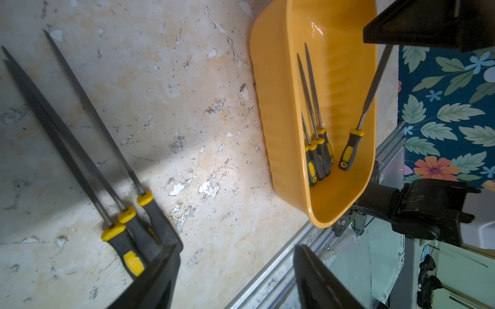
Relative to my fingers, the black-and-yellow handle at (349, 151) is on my right.
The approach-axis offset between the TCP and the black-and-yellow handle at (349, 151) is 16 centimetres.
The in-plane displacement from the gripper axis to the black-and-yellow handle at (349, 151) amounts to 16 centimetres to the right and 2 centimetres down.
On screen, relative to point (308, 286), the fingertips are higher.
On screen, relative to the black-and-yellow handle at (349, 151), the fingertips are lower.
